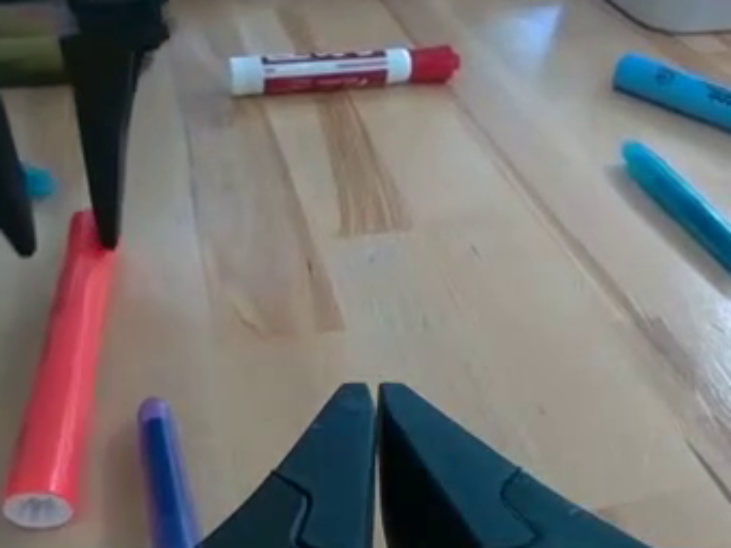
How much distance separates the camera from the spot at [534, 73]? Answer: 0.396 m
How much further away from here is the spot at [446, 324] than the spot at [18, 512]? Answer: 0.073 m
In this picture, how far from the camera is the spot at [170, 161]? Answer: 0.305 m
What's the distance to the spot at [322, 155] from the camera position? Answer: 0.318 m
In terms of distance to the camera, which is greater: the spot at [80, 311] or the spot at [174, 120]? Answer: The spot at [174, 120]
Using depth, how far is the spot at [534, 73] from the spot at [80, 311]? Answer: 0.284 m
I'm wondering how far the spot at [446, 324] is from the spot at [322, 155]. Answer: 0.114 m
